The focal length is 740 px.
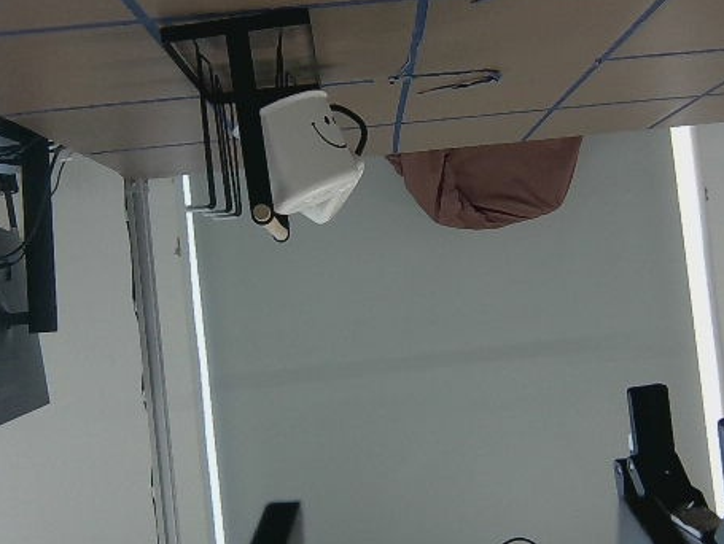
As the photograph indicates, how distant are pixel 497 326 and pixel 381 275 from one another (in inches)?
17.32

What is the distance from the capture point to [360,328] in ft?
8.412

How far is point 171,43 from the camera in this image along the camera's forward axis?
0.685 m

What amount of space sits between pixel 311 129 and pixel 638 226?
2109 millimetres

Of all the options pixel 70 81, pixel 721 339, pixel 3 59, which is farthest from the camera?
pixel 721 339

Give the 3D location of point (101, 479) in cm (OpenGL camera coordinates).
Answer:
(-85.5, -68.3, -248.9)

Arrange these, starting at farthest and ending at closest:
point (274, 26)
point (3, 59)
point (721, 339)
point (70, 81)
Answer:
point (721, 339) → point (70, 81) → point (3, 59) → point (274, 26)

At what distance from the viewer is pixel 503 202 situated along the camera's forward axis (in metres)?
2.348

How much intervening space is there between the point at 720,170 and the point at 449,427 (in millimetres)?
1274

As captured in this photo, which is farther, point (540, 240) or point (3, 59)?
point (540, 240)

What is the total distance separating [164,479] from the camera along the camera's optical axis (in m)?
1.320

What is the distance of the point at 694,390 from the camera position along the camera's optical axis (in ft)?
8.114

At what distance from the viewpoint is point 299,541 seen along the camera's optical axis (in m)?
0.151

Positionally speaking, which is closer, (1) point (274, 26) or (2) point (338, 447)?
(1) point (274, 26)

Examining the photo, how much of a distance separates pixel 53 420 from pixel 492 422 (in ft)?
4.814

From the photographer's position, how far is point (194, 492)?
2578mm

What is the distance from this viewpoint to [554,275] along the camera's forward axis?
251.9 centimetres

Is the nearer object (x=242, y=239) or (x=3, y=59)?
(x=3, y=59)

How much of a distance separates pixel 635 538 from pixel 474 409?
8.042ft

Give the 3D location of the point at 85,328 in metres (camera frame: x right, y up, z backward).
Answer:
(-0.917, -0.187, -2.513)

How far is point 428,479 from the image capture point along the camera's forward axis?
2536mm

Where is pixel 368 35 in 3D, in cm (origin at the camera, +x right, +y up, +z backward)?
(0.6, 23.3, -72.2)

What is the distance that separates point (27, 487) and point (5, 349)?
61.38 inches
